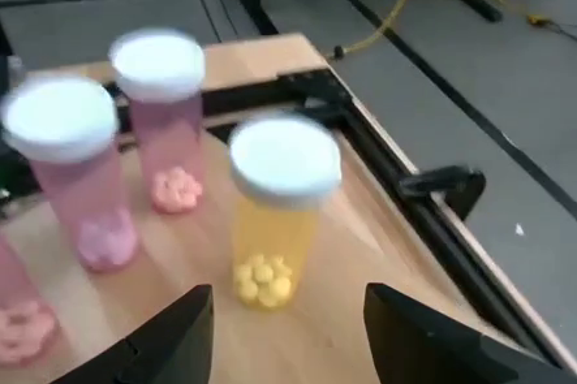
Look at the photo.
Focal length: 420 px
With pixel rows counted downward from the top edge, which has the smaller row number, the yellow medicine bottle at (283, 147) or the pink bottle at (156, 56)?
The pink bottle.
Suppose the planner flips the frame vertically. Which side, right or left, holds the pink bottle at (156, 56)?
Left.
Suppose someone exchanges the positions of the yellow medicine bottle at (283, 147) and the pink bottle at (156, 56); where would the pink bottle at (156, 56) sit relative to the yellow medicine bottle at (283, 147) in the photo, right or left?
Right.
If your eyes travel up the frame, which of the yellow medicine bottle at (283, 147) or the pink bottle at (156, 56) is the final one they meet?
The pink bottle.
